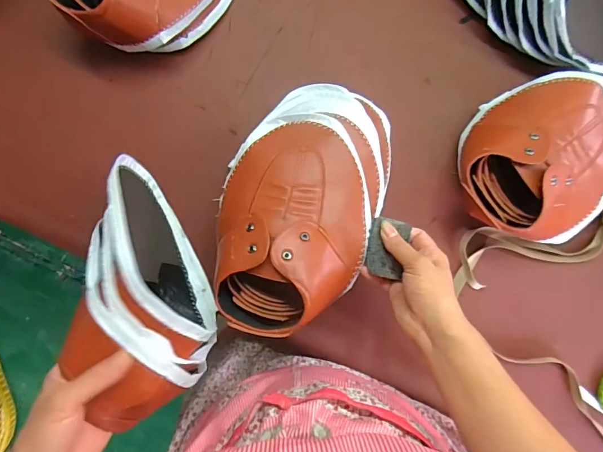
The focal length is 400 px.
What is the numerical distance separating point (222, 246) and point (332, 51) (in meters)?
0.324

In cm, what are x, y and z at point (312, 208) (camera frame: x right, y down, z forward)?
(1.2, -1.9, 44.3)

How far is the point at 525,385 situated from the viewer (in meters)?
0.557

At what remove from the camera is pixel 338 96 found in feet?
1.769

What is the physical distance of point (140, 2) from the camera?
19.83 inches

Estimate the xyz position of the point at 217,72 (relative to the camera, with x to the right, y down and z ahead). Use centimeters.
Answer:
(-12.5, -22.8, 58.3)

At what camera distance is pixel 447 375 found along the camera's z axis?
374 mm

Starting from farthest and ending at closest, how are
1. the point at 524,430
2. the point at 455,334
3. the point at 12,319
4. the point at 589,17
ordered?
the point at 12,319
the point at 589,17
the point at 455,334
the point at 524,430

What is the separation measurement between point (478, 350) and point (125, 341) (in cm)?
31.8

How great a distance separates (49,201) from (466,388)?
61.7cm

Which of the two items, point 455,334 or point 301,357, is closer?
point 455,334

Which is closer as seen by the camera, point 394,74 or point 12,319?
point 394,74

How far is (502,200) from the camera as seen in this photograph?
1.614ft

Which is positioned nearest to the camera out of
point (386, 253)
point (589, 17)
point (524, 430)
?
point (524, 430)

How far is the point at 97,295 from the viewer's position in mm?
355

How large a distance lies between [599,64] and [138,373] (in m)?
0.661

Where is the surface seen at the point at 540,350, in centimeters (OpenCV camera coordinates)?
(33.5, 17.5, 56.6)

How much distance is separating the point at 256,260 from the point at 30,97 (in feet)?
1.430

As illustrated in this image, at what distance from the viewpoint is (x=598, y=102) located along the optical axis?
0.532 metres

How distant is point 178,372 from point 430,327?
24.8 centimetres

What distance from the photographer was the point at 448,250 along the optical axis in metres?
0.564

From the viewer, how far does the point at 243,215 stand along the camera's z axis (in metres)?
0.453

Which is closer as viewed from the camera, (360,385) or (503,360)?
(360,385)
